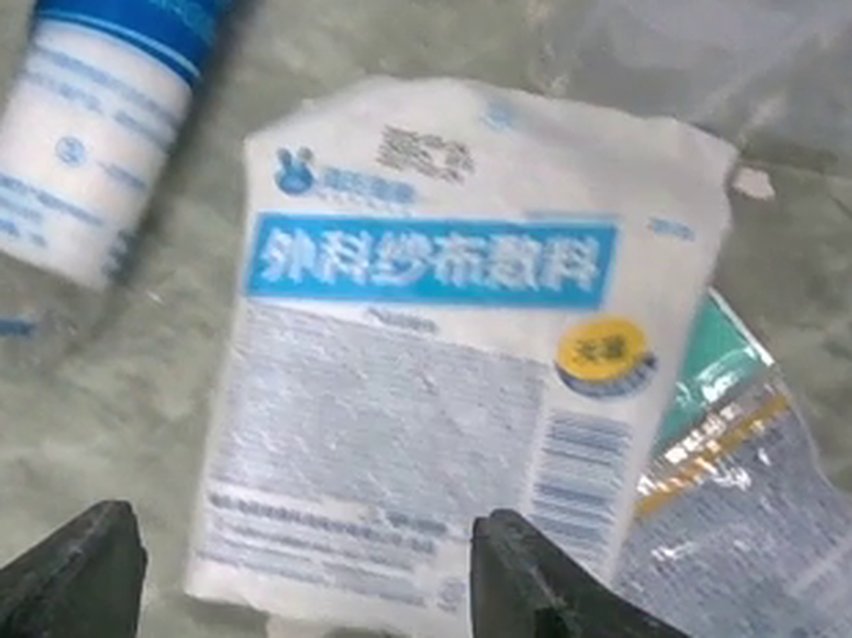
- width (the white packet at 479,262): 9 cm
